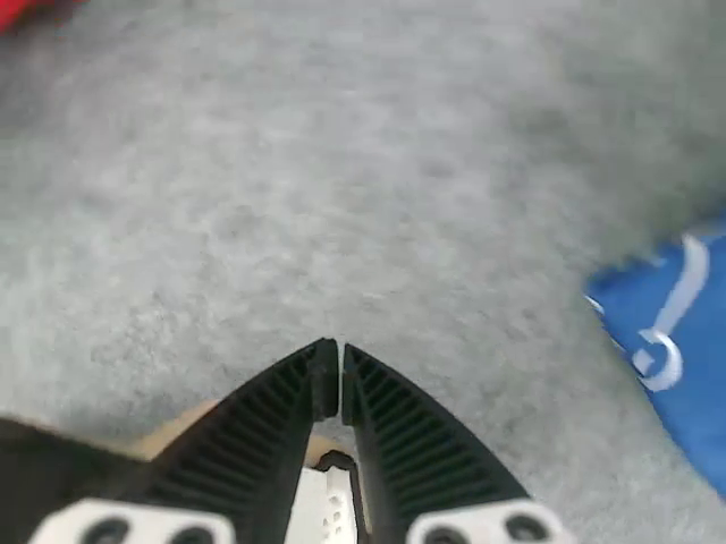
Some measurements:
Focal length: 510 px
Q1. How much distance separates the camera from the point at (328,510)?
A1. 10.4 in

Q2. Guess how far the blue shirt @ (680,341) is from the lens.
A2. 8.4 in

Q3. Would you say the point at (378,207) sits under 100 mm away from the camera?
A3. no

